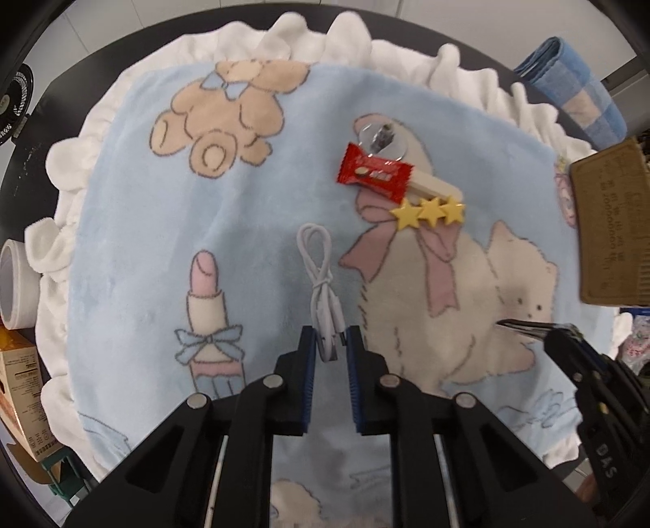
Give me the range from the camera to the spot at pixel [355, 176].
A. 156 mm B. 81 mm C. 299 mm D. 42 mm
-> A. 156 mm
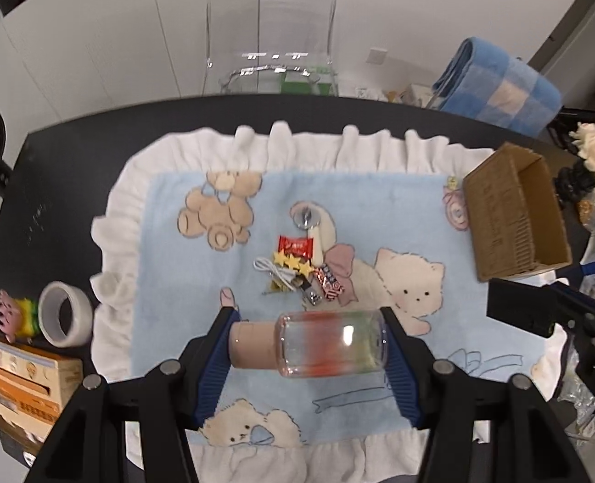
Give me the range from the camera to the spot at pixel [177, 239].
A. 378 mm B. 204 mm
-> A. 378 mm
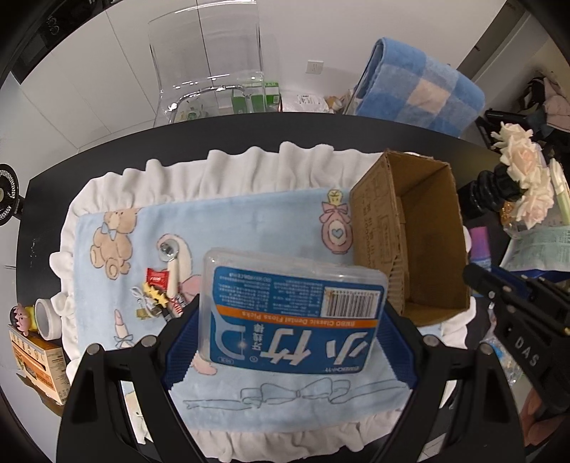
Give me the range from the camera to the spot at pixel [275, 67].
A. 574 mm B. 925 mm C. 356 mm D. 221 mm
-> B. 925 mm
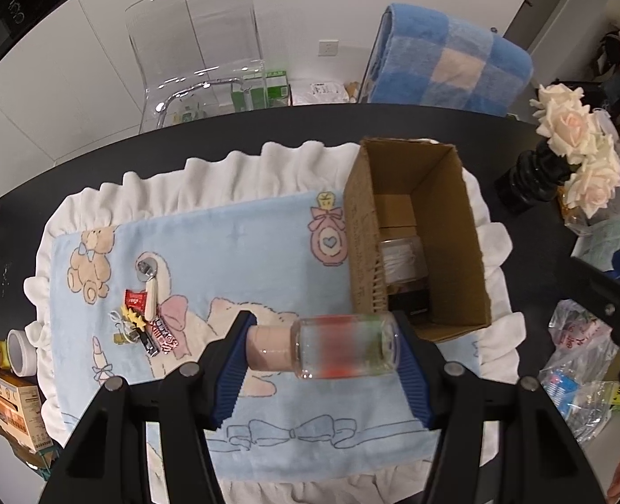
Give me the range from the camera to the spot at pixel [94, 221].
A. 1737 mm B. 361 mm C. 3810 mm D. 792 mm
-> B. 361 mm
